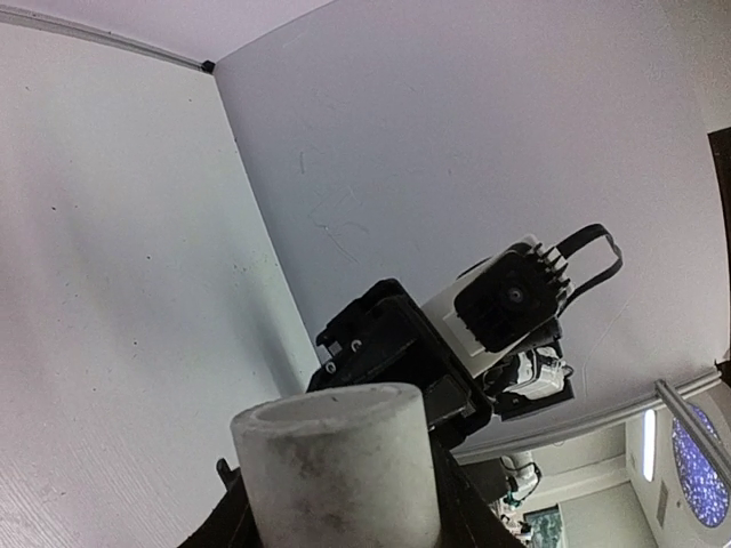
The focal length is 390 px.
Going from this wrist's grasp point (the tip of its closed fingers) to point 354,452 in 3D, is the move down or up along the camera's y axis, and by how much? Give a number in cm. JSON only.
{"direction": "up", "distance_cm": 2.2}

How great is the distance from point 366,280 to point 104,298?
51.9 cm

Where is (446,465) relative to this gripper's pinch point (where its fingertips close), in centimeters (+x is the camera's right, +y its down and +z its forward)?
(2.0, -0.6, -1.3)

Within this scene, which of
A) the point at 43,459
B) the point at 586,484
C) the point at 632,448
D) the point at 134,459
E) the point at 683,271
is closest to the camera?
the point at 43,459

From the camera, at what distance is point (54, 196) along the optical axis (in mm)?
336

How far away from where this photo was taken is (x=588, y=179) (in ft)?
2.109

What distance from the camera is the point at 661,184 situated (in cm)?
60.1

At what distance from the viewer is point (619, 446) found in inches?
177.80

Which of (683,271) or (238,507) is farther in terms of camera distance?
(683,271)

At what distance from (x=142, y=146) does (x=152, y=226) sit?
12.5cm

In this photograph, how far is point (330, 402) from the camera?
7.5 cm

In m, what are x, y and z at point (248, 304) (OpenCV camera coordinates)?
(-0.184, 0.064, 0.649)

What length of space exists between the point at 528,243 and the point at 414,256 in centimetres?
60.3

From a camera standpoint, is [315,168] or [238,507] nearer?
[238,507]

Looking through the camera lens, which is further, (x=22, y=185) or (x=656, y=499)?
(x=656, y=499)

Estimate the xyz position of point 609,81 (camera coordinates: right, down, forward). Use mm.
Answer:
(491, -359, 584)

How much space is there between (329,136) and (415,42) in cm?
25.5

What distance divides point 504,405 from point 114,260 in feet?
1.815

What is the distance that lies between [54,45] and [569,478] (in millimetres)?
6896

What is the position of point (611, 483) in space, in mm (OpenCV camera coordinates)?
(3964, 3357, 4477)

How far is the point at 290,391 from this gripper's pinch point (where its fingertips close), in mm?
626

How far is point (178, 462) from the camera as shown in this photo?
1.298 feet

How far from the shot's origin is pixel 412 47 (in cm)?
66.6

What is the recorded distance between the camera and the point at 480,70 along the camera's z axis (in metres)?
0.647

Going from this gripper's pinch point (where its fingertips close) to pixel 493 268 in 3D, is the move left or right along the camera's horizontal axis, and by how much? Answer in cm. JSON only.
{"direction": "right", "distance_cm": 6.3}

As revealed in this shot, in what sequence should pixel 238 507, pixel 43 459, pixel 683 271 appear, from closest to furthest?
pixel 238 507, pixel 43 459, pixel 683 271

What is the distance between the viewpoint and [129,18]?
0.465m
